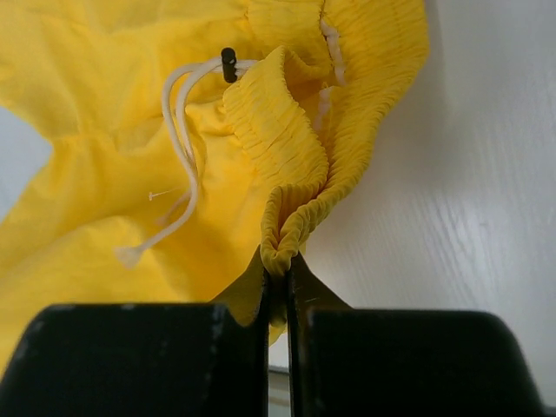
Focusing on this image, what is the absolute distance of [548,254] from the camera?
19.5 cm

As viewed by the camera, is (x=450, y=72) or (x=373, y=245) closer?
(x=450, y=72)

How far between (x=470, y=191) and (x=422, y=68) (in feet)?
0.27

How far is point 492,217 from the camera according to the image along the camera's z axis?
0.20 meters

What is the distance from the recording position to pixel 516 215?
197 millimetres

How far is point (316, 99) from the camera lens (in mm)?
210

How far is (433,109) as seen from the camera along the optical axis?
0.20 meters

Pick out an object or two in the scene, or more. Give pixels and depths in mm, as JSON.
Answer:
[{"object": "white drawstring", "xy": [192, 181], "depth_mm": 258}, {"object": "folded elastic waistband", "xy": [287, 230], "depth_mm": 138}]

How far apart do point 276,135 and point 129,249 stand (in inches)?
6.47

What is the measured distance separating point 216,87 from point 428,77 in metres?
0.15

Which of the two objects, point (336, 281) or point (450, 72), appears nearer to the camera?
point (450, 72)

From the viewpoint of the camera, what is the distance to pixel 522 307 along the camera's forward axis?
212mm

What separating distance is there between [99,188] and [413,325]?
0.31m

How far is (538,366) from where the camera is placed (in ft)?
0.72

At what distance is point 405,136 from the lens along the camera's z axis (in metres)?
0.22

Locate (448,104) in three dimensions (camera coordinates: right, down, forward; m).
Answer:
(0.101, -0.066, 0.198)

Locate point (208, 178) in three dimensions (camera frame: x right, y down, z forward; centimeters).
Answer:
(-5.9, -2.6, 25.1)

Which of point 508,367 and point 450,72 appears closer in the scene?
point 508,367
